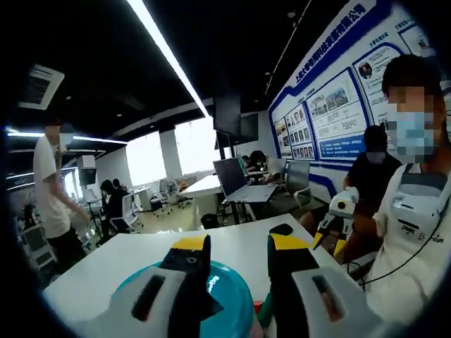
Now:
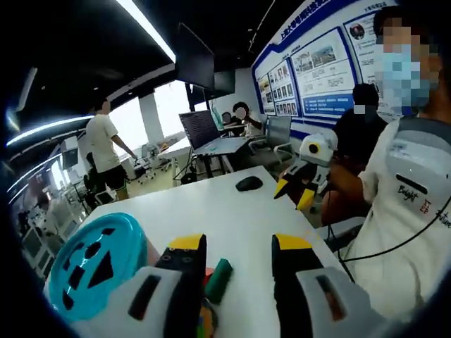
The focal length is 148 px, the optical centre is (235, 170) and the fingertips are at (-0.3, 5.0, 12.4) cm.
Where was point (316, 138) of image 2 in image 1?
[344, 196]
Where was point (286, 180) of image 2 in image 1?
[321, 233]
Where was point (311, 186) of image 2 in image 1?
[341, 236]
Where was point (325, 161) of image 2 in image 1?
[350, 214]
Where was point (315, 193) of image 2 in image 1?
[345, 242]
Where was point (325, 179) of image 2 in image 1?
[351, 228]
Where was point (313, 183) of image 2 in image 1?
[343, 233]
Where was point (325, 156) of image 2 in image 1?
[350, 210]
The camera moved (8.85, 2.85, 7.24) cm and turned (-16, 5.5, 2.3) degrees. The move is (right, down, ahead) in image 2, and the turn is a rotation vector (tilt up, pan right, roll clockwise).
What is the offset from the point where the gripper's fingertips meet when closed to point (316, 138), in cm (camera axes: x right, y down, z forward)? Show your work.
Same point in image 1: (344, 196)
Lens distortion: too large to triangulate
Depth ≈ 28.4 cm
Right of the camera ≈ 17.7 cm
Down from the camera ≈ -7.1 cm
From the fingertips = (right, down, depth) - fingertips = (17.7, -7.1, 28.4) - (-0.3, 5.0, 12.4) = (18.0, -12.1, 16.0) cm
If I closed now, would that point be between the fingertips? no
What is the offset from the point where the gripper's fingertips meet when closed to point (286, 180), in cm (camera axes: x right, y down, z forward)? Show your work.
Same point in image 1: (321, 233)
Lens distortion: too large to triangulate
Depth ≈ 30.7 cm
Right of the camera ≈ 11.0 cm
Down from the camera ≈ 2.2 cm
From the fingertips = (right, down, depth) - fingertips = (11.0, 2.2, 30.7) - (-0.3, 5.0, 12.4) = (11.3, -2.8, 18.3) cm
If I closed now, would that point be between the fingertips? no
